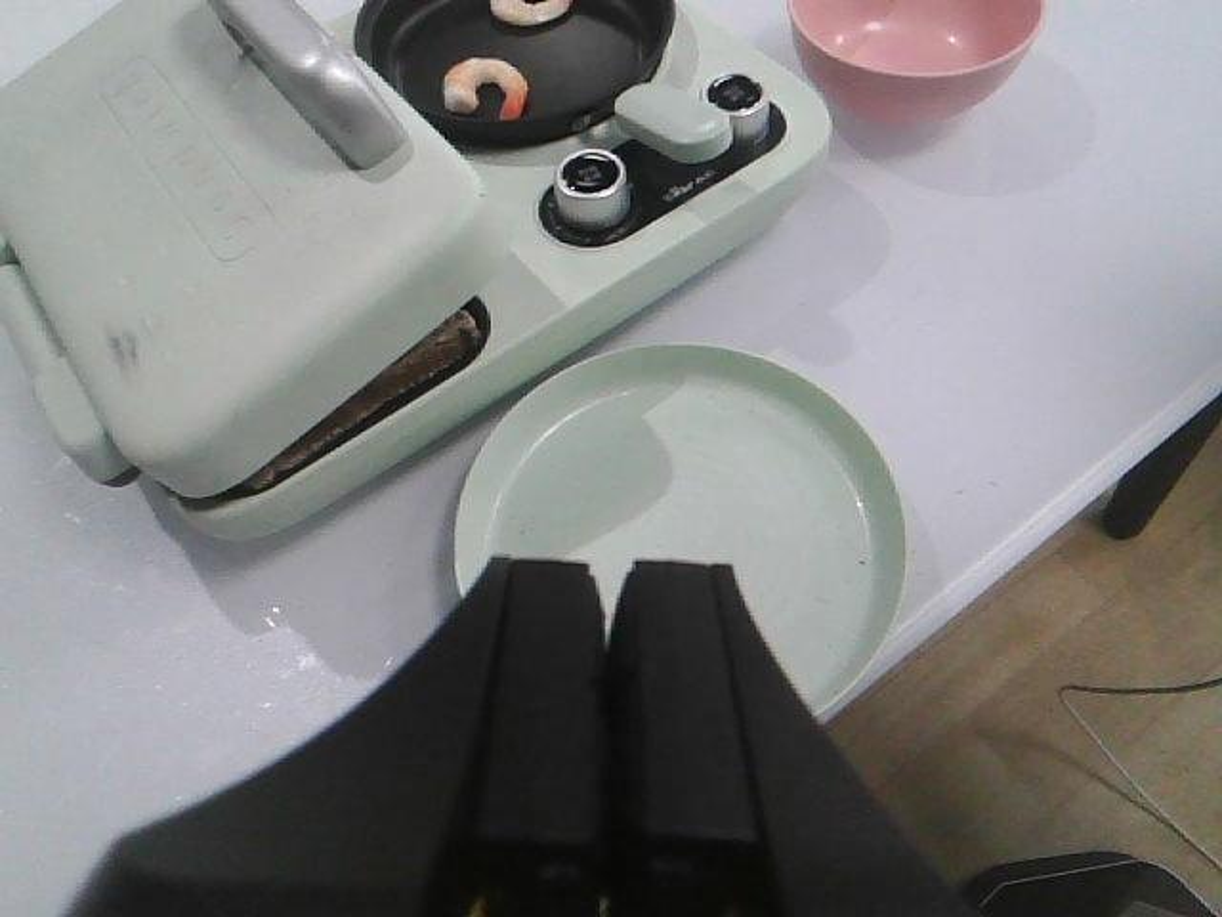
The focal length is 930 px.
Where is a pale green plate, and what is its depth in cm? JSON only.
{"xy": [678, 518], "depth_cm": 40.2}
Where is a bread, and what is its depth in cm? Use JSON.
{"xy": [392, 383], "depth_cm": 37.1}
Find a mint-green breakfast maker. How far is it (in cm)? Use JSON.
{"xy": [384, 251], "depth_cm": 33.5}
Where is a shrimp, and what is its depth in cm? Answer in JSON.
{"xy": [487, 86], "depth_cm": 48.8}
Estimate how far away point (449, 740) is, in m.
0.077
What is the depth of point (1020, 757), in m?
1.093
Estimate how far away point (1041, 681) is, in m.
1.140
